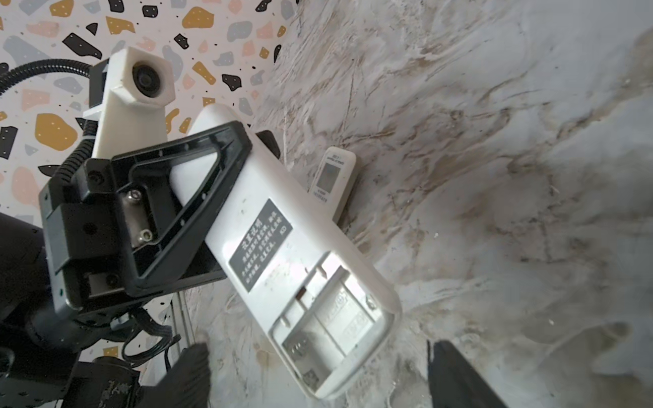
I want to know how far the dark label at (260,245) is from the camera. I need it in millimetres. No need to be exact. 148 mm.
Depth check: is the surface at (465,198) in front of the surface at (335,5) from the camera's point of view? Yes.
dist the surface at (26,33) to the dark label at (260,245) in millimetres? No need to be exact. 677 mm.
How far off is the surface at (440,171) from whoever took this picture in millimetres? No need to be exact. 234 mm.
If I drew a straight line from the surface at (465,198) to the surface at (318,127), how long would it be in millimetres? No need to be exact. 235 mm.
I'm checking: the surface at (498,353) further than 400 mm from the camera? No.
